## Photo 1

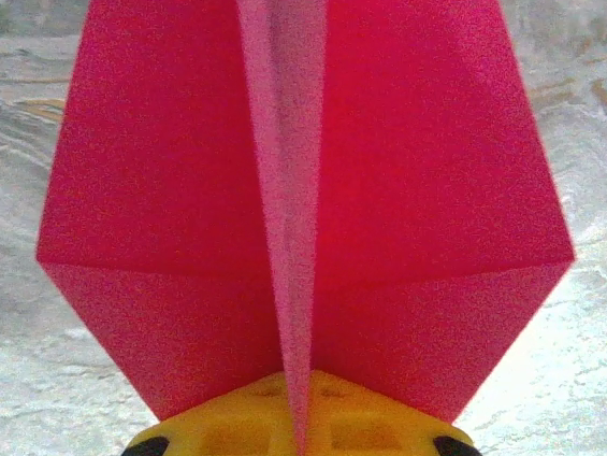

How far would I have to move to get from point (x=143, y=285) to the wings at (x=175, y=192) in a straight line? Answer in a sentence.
Taking depth into account, point (x=143, y=285) and the wings at (x=175, y=192) are 0.016 meters apart.
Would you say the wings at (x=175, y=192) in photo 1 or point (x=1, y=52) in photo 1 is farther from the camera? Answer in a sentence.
Out of the wings at (x=175, y=192) in photo 1 and point (x=1, y=52) in photo 1, the one further from the camera is point (x=1, y=52) in photo 1.
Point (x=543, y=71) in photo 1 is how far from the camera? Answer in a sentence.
Relative to the camera, point (x=543, y=71) in photo 1 sits at a depth of 0.115 meters.
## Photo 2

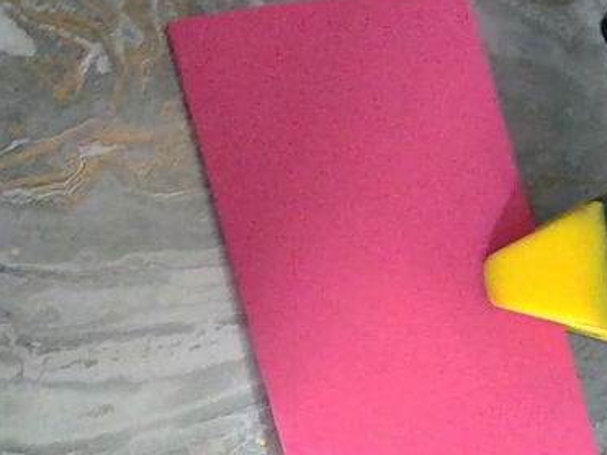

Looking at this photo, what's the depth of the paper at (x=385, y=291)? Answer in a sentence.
Relative to the camera, the paper at (x=385, y=291) sits at a depth of 0.190 meters.
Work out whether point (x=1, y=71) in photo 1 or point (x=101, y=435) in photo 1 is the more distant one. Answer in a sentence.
Of point (x=1, y=71) in photo 1 and point (x=101, y=435) in photo 1, the more distant from the viewpoint is point (x=101, y=435) in photo 1.
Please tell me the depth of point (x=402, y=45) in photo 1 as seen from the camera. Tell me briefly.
Point (x=402, y=45) in photo 1 sits 0.070 meters from the camera.
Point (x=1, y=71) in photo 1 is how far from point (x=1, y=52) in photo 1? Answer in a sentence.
From point (x=1, y=52) in photo 1 to point (x=1, y=71) in photo 1 it is 0.004 meters.
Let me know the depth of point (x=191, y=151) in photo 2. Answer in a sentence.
The range from the camera to point (x=191, y=151) in photo 2 is 0.176 meters.
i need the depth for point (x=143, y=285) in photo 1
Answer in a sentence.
The distance from the camera to point (x=143, y=285) in photo 1 comes out to 0.068 meters.
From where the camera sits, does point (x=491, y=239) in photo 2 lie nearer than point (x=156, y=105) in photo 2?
no
